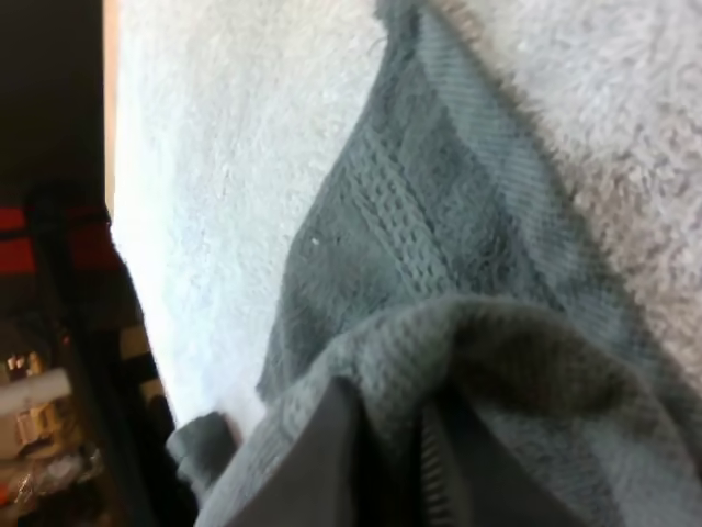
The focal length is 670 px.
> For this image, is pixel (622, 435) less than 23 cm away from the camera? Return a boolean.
true
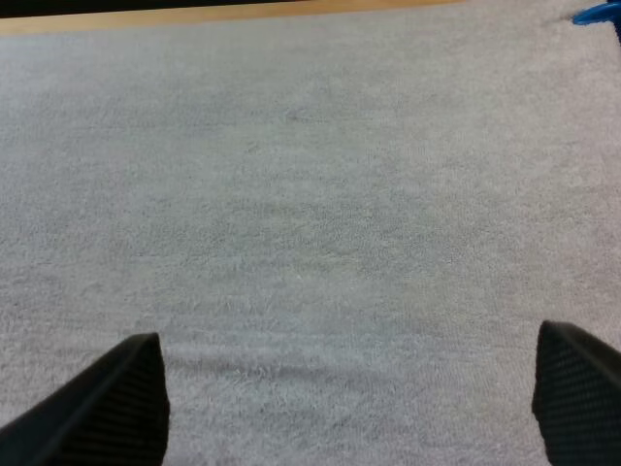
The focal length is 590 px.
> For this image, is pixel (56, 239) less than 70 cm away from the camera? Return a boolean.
true
